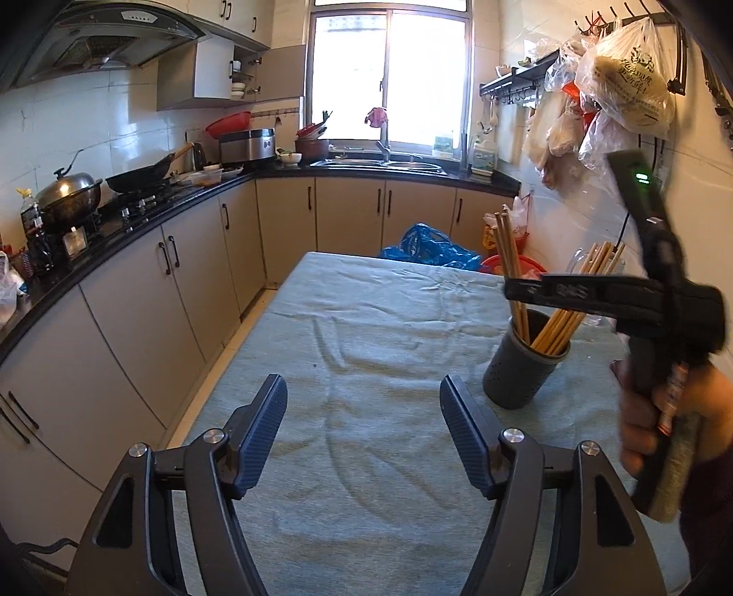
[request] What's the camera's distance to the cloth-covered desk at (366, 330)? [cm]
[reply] roughly 42.1 cm
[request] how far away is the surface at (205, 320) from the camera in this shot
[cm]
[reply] roughly 115.3 cm
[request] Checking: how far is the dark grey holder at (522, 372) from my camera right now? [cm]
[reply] roughly 27.1 cm
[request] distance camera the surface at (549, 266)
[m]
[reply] roughly 0.967 m
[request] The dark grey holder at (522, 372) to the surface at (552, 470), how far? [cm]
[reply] roughly 23.8 cm
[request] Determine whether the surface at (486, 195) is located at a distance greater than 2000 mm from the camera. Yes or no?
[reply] no
